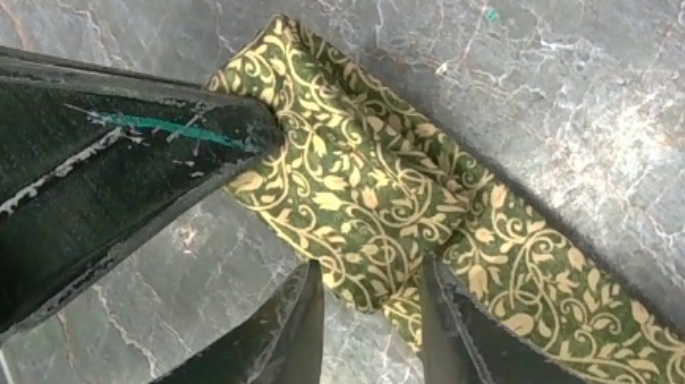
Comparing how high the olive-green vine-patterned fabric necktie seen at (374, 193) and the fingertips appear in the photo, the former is higher.
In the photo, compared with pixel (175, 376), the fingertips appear higher.
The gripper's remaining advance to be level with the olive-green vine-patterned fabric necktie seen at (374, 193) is 2.2 centimeters.
